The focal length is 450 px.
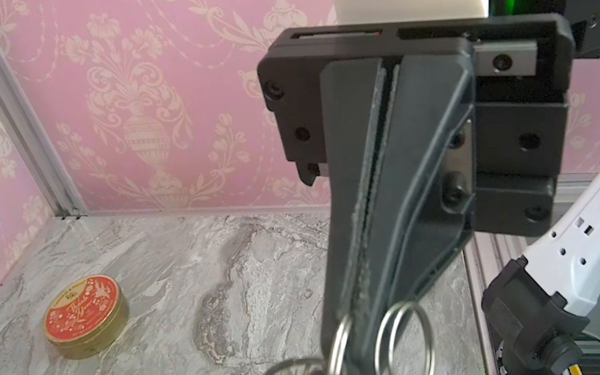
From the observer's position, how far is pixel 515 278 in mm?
436

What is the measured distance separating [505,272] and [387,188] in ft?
1.289

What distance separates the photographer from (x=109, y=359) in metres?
0.638

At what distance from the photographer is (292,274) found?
0.682 m

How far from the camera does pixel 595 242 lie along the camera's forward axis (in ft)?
1.268

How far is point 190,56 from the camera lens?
2.266ft

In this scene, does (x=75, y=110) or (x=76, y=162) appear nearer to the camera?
(x=75, y=110)

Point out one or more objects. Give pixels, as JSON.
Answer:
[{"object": "wire ring", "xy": [403, 350]}]

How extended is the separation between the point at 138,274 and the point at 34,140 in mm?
302

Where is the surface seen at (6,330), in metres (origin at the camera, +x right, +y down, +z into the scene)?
(-0.414, 0.184, 0.703)

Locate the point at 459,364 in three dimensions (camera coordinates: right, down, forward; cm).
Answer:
(19.1, 19.2, 54.1)

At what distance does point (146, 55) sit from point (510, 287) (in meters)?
0.587

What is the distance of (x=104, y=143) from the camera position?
0.823m

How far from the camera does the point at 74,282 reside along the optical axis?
744 millimetres

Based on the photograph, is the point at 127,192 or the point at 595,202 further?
the point at 127,192

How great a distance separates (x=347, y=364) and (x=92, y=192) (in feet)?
2.967

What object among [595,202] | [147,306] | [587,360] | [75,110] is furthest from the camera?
[75,110]

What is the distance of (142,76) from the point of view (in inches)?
28.60
